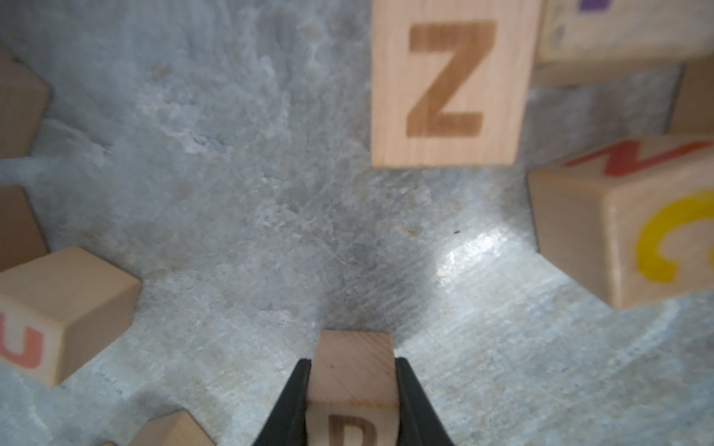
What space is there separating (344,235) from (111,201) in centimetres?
9.1

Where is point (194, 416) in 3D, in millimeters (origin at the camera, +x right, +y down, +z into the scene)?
(-83, 94, 132)

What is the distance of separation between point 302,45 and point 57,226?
0.120m

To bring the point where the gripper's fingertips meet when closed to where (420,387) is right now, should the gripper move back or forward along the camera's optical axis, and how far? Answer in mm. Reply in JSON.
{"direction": "back", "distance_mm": 20}

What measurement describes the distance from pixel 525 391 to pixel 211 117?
159 millimetres

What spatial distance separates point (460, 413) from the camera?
11.4 centimetres

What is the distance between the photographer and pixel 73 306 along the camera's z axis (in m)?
0.084

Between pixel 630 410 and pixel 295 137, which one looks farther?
pixel 630 410

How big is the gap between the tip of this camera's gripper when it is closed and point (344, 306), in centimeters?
2.2

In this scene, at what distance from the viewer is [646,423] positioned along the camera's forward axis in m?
0.106

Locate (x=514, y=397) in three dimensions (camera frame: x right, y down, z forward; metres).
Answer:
(0.071, 0.069, 0.108)

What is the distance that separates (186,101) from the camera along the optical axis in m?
0.081

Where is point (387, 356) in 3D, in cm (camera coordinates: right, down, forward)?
(1.3, 4.5, 9.2)

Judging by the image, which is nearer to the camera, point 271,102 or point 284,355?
point 271,102

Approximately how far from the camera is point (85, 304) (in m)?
0.087

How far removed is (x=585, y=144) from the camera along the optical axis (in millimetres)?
75

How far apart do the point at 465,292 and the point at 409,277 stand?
0.071 feet

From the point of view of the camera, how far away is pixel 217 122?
0.083 metres

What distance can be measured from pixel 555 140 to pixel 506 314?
0.195 ft

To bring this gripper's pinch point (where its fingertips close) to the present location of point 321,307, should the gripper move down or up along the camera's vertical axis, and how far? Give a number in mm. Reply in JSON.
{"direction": "up", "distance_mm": 19}

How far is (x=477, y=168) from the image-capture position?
0.262ft

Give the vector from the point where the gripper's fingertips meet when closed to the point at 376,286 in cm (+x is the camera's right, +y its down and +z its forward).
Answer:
(0.9, -2.9, 0.2)

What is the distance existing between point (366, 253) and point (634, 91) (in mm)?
89

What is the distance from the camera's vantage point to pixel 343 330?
10.3 centimetres
